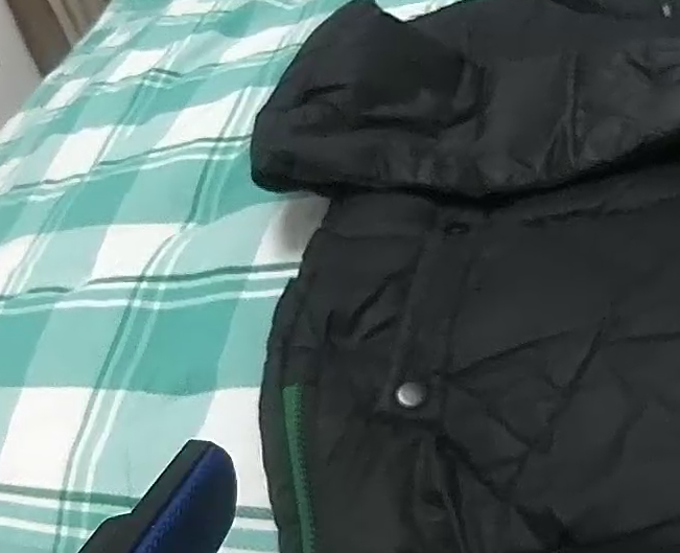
Depth of the surface at (438, 52) from the viewer? A rough figure will do. Answer: Maybe 50 cm.
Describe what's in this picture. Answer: A black padded jacket lies on a green and white checked cloth, with a black and blue gripper finger poking in at the lower left.
which is nearer, the surface at (348, 276) or the surface at (642, 408) Answer: The nearer one is the surface at (642, 408).
Of the black jacket at (613, 305) and the bed at (91, 222), which is a longer way from the camera? Answer: The more distant is the bed.
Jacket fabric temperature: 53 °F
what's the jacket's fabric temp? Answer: 53 °F
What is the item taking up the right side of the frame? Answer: a black padded jacket
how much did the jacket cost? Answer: Can't tell the price from the photo.
Please report the distance between the lens and the surface at (279, 442). A rough figure will do. Answer: Roughly 33 cm.
